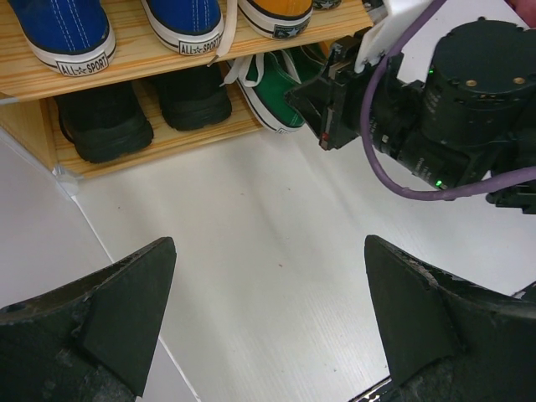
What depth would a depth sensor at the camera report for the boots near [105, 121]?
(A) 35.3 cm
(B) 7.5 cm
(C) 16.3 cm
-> A
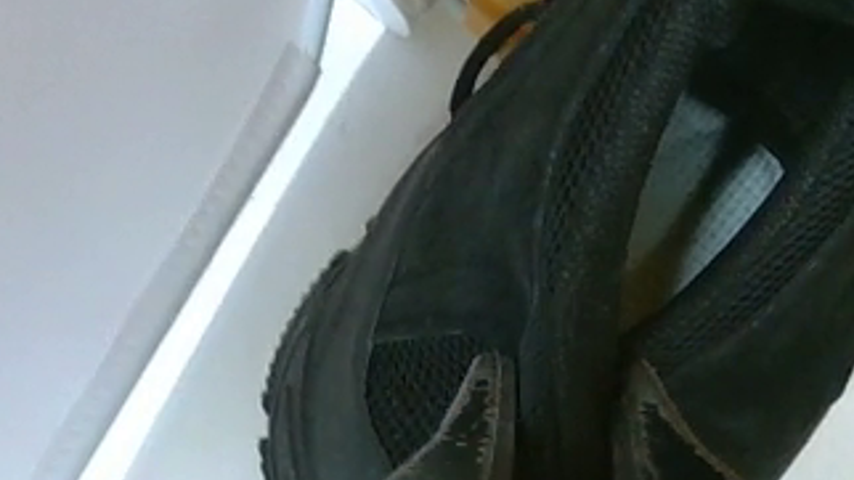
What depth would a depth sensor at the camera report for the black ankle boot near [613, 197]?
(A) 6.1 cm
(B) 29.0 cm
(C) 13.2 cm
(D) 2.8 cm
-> C
